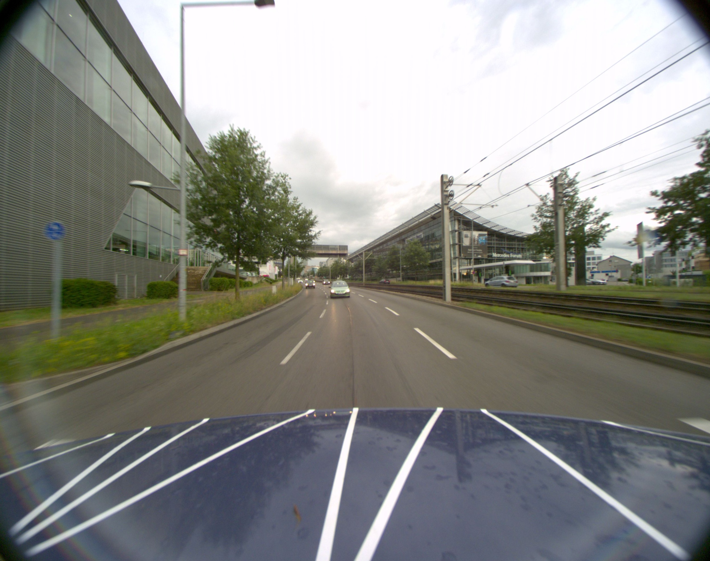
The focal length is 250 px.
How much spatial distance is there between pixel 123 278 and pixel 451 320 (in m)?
24.1

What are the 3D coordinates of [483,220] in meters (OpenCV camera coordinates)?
(34.19, -16.83, 67.28)

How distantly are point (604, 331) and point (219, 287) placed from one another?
30.2m

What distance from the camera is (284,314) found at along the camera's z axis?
13.0 metres

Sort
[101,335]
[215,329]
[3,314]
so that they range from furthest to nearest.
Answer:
[3,314]
[215,329]
[101,335]

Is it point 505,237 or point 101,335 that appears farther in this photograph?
point 505,237

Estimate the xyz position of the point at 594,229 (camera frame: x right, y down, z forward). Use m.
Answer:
(25.23, -5.65, 26.44)

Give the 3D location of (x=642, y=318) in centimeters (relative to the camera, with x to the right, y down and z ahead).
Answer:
(972, 119, 848)

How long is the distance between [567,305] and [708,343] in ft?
22.1

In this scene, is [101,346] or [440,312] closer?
[101,346]

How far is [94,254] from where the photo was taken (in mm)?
16606

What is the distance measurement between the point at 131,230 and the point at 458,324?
2618 centimetres

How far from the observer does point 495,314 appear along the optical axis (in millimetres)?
9373

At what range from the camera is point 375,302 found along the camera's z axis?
56.8ft

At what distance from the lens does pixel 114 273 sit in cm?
1846

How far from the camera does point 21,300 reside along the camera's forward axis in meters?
12.1

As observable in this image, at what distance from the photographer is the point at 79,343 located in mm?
5932

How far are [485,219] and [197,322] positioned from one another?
72.1 meters

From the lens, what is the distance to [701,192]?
1889 cm

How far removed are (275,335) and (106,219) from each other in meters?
18.8

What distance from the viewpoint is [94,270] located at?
1659 centimetres

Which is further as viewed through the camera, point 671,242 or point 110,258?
point 671,242

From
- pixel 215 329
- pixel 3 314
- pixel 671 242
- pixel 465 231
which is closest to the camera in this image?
pixel 215 329
